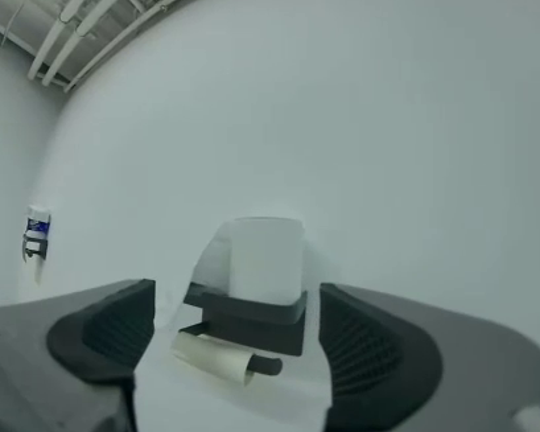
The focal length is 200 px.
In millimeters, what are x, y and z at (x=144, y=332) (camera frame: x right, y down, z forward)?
(-52, 54, 73)

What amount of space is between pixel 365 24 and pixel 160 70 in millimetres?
718

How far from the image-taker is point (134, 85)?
2.052ft

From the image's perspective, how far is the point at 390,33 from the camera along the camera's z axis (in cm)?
30.7

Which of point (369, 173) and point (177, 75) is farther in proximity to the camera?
point (177, 75)

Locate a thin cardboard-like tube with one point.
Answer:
(213, 357)

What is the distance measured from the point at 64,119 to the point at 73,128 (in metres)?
0.598

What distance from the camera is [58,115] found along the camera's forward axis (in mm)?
1210

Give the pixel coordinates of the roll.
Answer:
(267, 256)

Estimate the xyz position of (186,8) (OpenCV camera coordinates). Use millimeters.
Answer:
(-443, -1215, 725)

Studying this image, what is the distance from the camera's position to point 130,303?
0.209 feet

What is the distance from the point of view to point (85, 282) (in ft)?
1.413

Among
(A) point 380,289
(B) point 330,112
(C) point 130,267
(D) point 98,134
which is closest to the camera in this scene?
(A) point 380,289

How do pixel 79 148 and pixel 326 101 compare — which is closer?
pixel 326 101

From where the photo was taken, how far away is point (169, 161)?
1.373ft

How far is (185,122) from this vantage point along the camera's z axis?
43.6 cm

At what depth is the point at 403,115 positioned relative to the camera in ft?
0.921

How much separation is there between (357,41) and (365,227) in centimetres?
39.9

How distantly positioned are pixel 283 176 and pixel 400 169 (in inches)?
7.13
